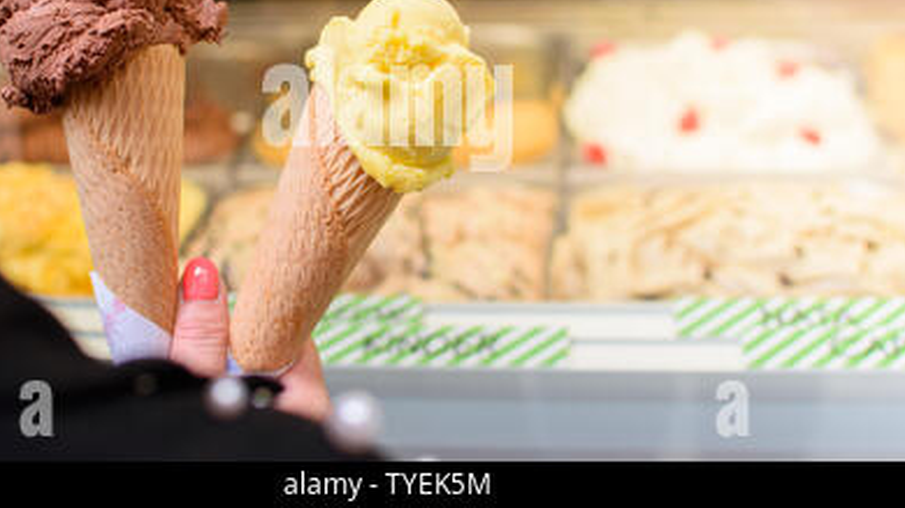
Input: I need the actual distance from the waffle cone at (307,242) to the chocolate ice cream scoop at (91,10), not the on-screen one.
Output: Roughly 111 mm.
Input: What is the true length of the green and white striped paper at (428,342), not its size in pixels?
Output: Estimated 121 mm.
Input: distance from camera to the waffle cone at (307,242)?
Output: The depth is 524 mm.
